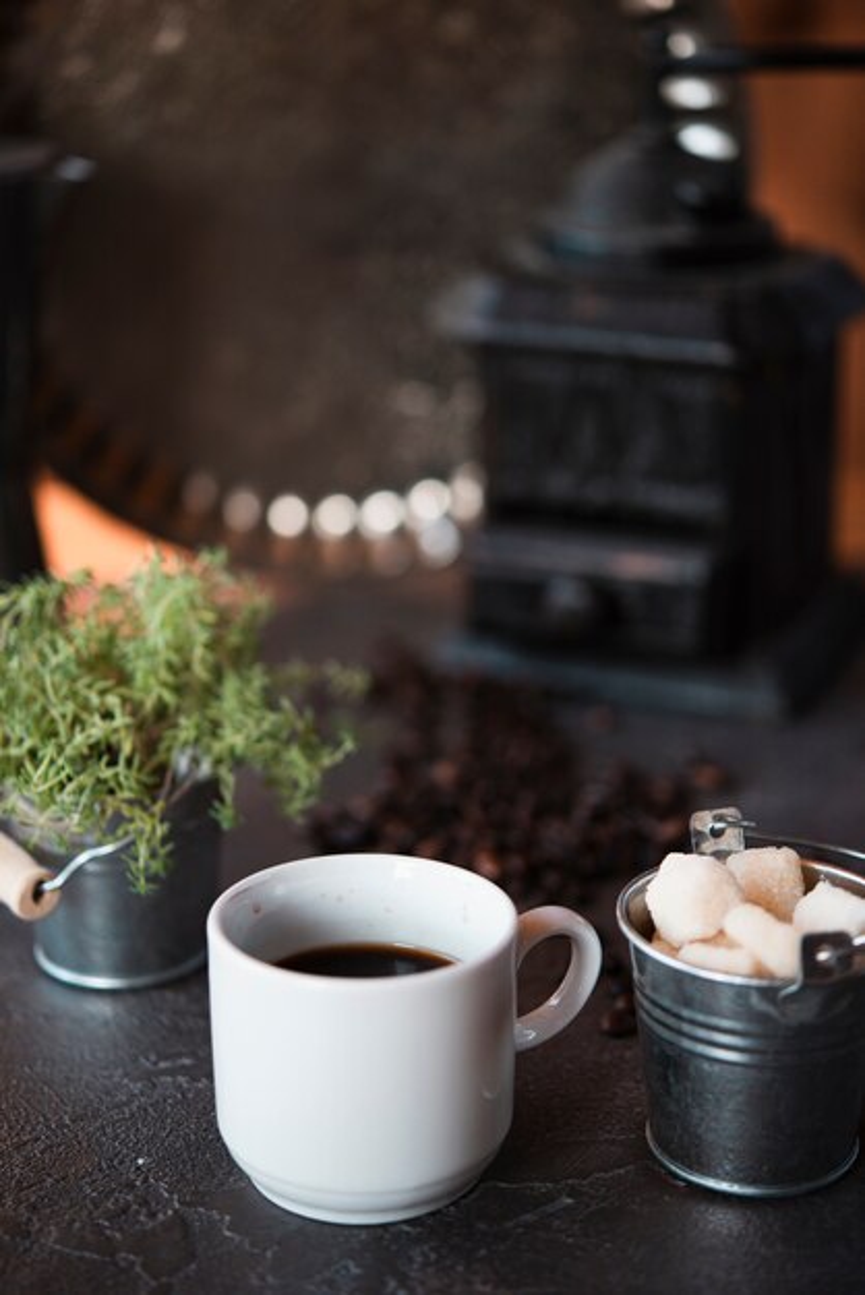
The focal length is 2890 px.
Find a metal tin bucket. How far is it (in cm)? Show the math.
Location: (131, 919)
Endpoints: (54, 977), (220, 834)
Apparent span = sqrt((220 - 54)**2 + (977 - 834)**2) = 219 px
Real span ~ 6.4 cm
Depth = focal length * real span / apparent span = 2890 * 6.4 / 219 = 84.5 cm
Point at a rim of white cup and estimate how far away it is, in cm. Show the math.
Location: (361, 983)
Endpoints: (207, 925), (518, 917)
Apparent span = sqrt((518 - 207)**2 + (925 - 917)**2) = 311 px
Real span ~ 7.7 cm
Depth = focal length * real span / apparent span = 2890 * 7.7 / 311 = 71.6 cm
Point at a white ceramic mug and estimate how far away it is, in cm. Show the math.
Location: (377, 1041)
Endpoints: (265, 1194), (476, 876)
Apparent span = sqrt((476 - 265)**2 + (1194 - 876)**2) = 382 px
Real span ~ 9.4 cm
Depth = focal length * real span / apparent span = 2890 * 9.4 / 382 = 71.1 cm
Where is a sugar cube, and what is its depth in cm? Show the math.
Location: (692, 896)
Endpoints: (657, 927), (725, 867)
Apparent span = sqrt((725 - 657)**2 + (927 - 867)**2) = 91 px
Real span ~ 2.2 cm
Depth = focal length * real span / apparent span = 2890 * 2.2 / 91 = 69.9 cm
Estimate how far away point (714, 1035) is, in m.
0.71
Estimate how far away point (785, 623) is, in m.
1.16
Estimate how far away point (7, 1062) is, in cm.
81.2
